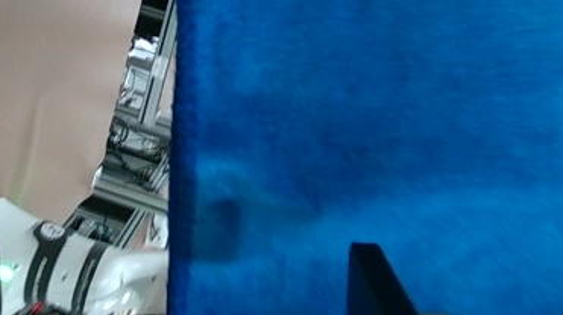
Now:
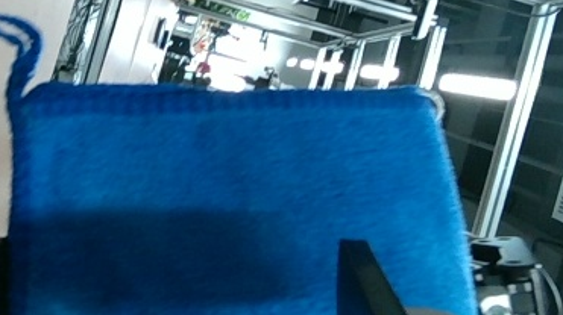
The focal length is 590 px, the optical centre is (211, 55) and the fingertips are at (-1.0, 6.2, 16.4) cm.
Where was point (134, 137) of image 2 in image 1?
[293, 10]
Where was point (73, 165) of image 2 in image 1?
[234, 38]
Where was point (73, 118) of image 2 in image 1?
out of view
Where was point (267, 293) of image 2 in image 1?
[425, 166]
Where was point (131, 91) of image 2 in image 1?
out of view
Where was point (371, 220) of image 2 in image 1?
[533, 100]
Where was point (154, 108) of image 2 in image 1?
out of view
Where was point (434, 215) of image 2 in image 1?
out of view
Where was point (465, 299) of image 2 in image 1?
out of view
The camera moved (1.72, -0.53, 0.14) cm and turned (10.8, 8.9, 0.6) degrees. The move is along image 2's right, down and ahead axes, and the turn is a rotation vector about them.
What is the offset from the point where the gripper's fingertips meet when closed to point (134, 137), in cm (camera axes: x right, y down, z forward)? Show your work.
Same point in image 1: (293, 10)
Lens distortion: small
Without the rotation = (293, 10) rotated by (-10.8, -8.9, -0.6) degrees = (201, 121)
Disparity in x = 201 - 134 = 67 px
Pixels from centre = 201 - 211 = -10 px
Depth = (focal length * move right - pixels from centre * move ahead) / disparity = (590 * 1.72 - (-10) * 0.14) / 67 = (1014.8 - (-1.4)) / 67 = 1016.2 / 67 = 15.2 cm
Right of the camera = (x - centre x) * depth / focal length = (134 - 211) * 15.2 / 590 = -2.0 cm
Down from the camera = (y - centre y) * depth / focal length = (137 - 55) * 15.2 / 590 = 2.1 cm
From the fingertips = (right, down, depth) - fingertips = (-2.0, 2.1, 15.2) - (-1.0, 6.2, 16.4) = (-1.0, -4.1, -1.2) cm
Between the fingers? no
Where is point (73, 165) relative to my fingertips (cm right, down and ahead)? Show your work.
Same point in image 1: (234, 38)
Lens distortion: small
Without the rotation = (234, 38) rotated by (-10.8, -8.9, -0.6) degrees = (142, 151)
Disparity in x = 142 - 73 = 69 px
Pixels from centre = 142 - 211 = -69 px
Depth = (focal length * move right - pixels from centre * move ahead) / disparity = (590 * 1.72 - (-69) * 0.14) / 69 = (1014.8 - (-9.66)) / 69 = 1024.46 / 69 = 14.8 cm
Right of the camera = (x - centre x) * depth / focal length = (73 - 211) * 14.8 / 590 = -3.5 cm
Down from the camera = (y - centre y) * depth / focal length = (165 - 55) * 14.8 / 590 = 2.8 cm
From the fingertips = (right, down, depth) - fingertips = (-3.5, 2.8, 14.8) - (-1.0, 6.2, 16.4) = (-2.5, -3.4, -1.6) cm
Between the fingers? no
